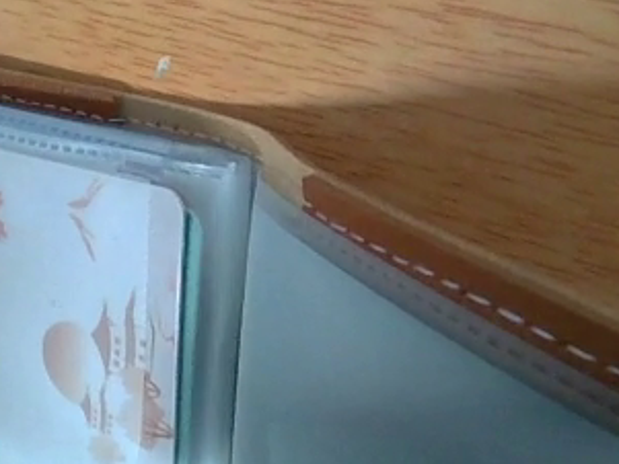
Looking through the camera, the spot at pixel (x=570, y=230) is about 3.5 inches away.
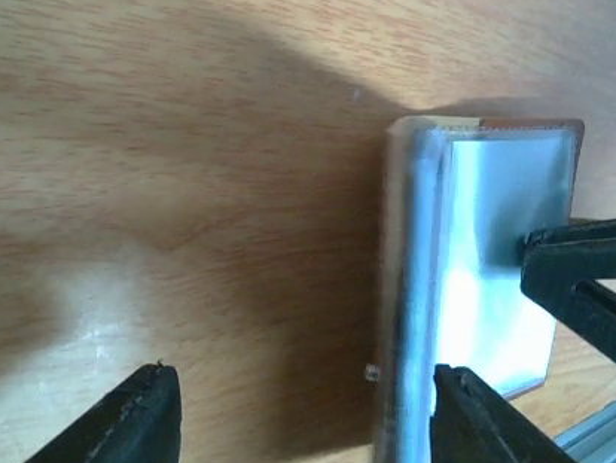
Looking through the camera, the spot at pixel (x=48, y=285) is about 4.1 inches away.
